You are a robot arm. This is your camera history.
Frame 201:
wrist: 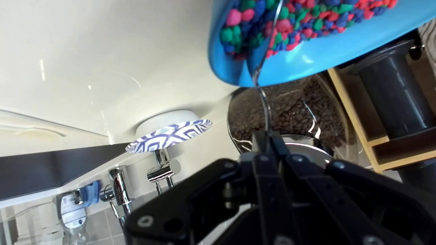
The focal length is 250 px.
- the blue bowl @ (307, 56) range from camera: 200 millimetres
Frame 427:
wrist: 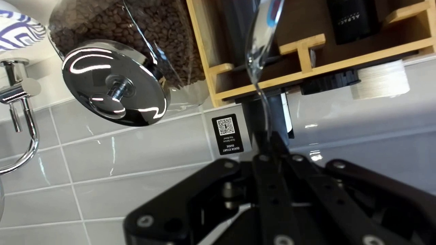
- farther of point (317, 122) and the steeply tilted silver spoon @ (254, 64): point (317, 122)
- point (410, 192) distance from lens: 100 millimetres
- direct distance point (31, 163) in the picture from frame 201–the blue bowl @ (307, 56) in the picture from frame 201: 1006 millimetres
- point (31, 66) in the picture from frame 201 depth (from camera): 179 millimetres
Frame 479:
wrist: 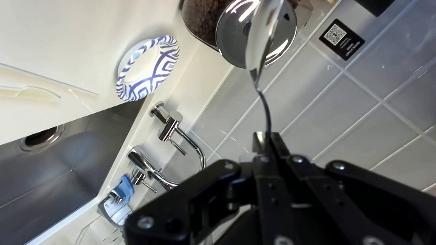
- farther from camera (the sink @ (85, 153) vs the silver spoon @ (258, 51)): the sink
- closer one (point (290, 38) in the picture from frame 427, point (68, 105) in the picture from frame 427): point (290, 38) in the picture from frame 427
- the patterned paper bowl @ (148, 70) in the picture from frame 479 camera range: 521 millimetres
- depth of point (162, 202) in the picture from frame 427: 94 millimetres
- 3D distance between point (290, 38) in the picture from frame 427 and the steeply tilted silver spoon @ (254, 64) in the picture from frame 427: 228 millimetres
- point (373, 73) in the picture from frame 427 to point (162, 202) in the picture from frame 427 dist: 308 millimetres
